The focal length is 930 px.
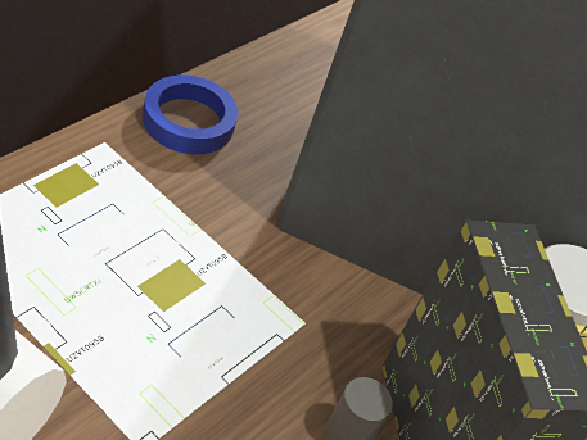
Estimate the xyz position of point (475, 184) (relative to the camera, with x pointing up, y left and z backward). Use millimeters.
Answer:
(32, -162, -843)

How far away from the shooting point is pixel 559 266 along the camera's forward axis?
817mm

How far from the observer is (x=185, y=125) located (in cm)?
103.8

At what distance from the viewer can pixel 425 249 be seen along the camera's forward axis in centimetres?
91.4

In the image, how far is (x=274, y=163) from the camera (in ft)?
3.384

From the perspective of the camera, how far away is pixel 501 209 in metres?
0.852

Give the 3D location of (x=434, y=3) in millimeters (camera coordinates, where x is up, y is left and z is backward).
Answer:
(172, -112, -740)

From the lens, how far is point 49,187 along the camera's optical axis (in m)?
0.925

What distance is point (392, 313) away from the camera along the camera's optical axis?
3.049 feet

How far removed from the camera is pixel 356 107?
32.73 inches

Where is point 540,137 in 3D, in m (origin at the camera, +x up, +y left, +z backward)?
(0.069, -0.205, -0.789)

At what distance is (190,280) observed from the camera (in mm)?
893
